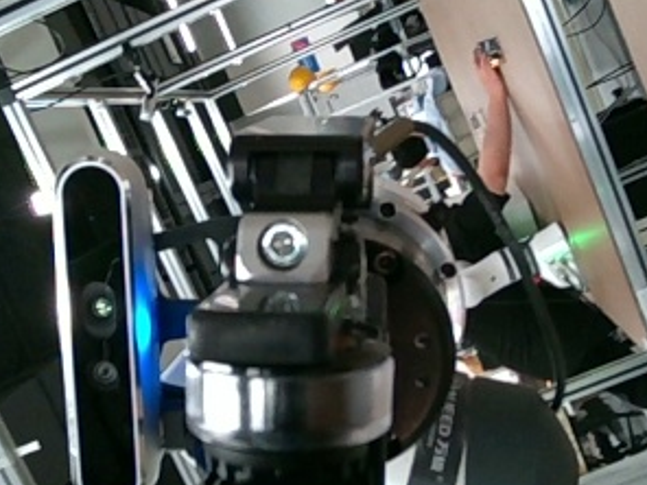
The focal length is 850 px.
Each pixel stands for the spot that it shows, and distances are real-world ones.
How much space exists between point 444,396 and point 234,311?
15.5 cm

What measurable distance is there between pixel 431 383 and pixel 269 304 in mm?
89

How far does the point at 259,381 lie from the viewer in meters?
0.134

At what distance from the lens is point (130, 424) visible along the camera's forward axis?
20.2 centimetres

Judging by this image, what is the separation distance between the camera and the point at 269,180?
0.145 meters

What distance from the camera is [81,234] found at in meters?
0.199

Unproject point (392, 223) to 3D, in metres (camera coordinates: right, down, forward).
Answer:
(0.018, -0.005, 0.214)

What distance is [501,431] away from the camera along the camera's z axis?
29.2 centimetres

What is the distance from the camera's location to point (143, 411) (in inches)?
7.97

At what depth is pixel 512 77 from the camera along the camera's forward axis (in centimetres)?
246.2

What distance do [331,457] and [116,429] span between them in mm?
82

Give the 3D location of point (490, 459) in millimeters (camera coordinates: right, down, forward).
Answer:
(57, 74, 287)

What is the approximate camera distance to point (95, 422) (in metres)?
0.203

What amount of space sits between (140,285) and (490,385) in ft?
0.510

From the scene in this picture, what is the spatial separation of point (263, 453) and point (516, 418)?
0.179 m

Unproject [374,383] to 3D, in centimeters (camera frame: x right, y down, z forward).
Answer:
(0.9, 2.3, 13.9)

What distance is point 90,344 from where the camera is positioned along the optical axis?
0.201 meters
